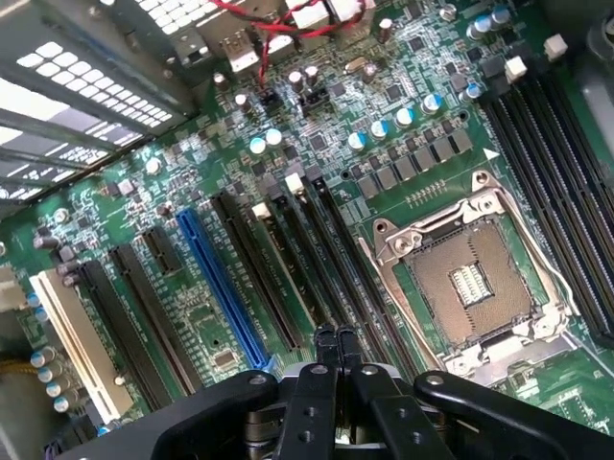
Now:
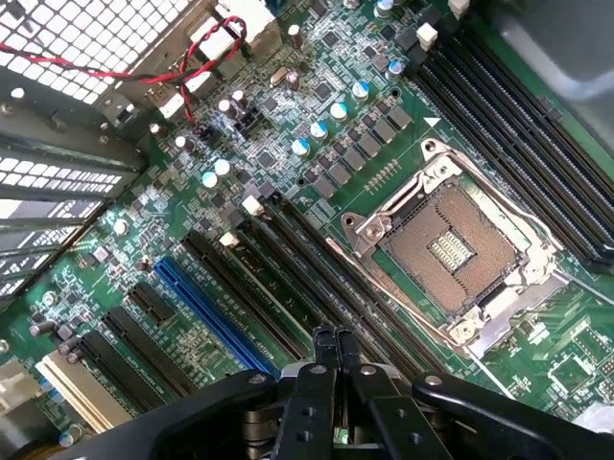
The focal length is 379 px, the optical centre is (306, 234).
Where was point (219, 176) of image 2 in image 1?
[267, 145]
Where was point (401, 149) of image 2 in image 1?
[452, 172]
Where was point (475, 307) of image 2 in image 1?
[477, 345]
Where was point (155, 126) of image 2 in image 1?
[220, 77]
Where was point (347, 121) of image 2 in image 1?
[409, 129]
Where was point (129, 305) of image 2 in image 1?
[139, 245]
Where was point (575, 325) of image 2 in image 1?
[565, 390]
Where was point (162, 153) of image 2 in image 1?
[216, 106]
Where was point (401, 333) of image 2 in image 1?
[398, 351]
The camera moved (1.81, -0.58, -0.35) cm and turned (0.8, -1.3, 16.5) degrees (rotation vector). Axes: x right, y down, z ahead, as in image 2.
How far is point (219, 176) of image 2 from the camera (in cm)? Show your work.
In image 1: (267, 145)
Lens distortion: small
With the camera's turn undone = (267, 145) rotated by (-0.8, 1.3, -16.5) degrees = (253, 164)
Parallax in x = 253 - 219 = 34 px
Pixels from centre = 253 - 306 = -53 px
Depth = (focal length · move right - pixels from centre · move ahead) / parallax = (379 · 1.81 - (-53) · (-0.35)) / 34 = (685.99 - 18.55) / 34 = 667.44 / 34 = 19.6 cm
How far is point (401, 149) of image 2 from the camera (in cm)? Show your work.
In image 1: (452, 172)
Lens distortion: small
With the camera's turn undone = (452, 172) rotated by (-0.8, 1.3, -16.5) degrees = (438, 137)
Parallax in x = 438 - 401 = 37 px
Pixels from centre = 438 - 306 = 132 px
Depth = (focal length · move right - pixels from centre · move ahead) / parallax = (379 · 1.81 - 132 · (-0.35)) / 37 = (685.99 - (-46.2)) / 37 = 732.19 / 37 = 19.8 cm
